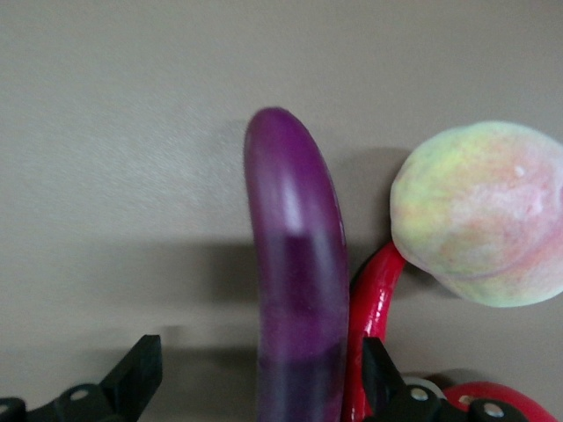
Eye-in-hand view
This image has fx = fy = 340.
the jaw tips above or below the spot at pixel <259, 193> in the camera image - below
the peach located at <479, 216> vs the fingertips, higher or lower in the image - higher
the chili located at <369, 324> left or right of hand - right
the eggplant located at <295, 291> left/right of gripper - right
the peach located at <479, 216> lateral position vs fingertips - right: 0.08 metres
